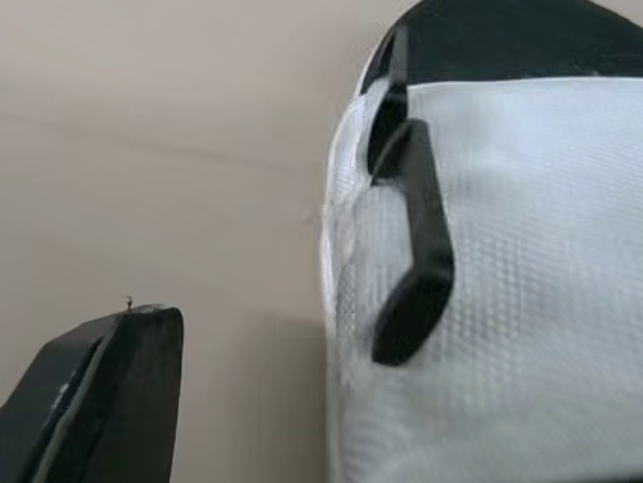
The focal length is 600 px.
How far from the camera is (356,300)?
78 millimetres

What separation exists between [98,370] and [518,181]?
6.5 cm

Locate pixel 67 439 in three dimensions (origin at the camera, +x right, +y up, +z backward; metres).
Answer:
(-0.026, -0.020, -0.060)

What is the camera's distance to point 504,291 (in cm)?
7.5

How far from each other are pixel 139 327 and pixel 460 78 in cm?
8.3

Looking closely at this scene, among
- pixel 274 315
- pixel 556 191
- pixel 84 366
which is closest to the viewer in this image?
pixel 84 366

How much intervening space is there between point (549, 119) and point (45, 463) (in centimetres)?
9.5

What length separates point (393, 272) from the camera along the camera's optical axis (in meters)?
0.072

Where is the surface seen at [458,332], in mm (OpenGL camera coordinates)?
(16, -11, -71)

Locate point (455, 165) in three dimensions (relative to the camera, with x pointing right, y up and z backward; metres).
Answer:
(0.021, 0.012, -0.094)

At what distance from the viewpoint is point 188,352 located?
0.113 m

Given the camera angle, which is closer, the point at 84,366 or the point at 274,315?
the point at 84,366

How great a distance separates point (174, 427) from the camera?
0.086 meters

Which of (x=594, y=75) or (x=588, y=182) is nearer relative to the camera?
(x=588, y=182)

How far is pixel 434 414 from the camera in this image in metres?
0.067

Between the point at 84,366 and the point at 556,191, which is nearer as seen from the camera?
the point at 84,366

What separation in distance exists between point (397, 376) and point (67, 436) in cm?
3.7

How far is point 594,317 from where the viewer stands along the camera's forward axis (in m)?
0.072

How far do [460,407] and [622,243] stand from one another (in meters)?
0.035

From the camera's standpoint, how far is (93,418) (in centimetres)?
6.4

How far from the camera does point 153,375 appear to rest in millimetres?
81

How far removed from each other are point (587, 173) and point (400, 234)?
0.124 ft

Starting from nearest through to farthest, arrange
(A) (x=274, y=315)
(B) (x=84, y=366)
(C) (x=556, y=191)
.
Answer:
(B) (x=84, y=366)
(C) (x=556, y=191)
(A) (x=274, y=315)
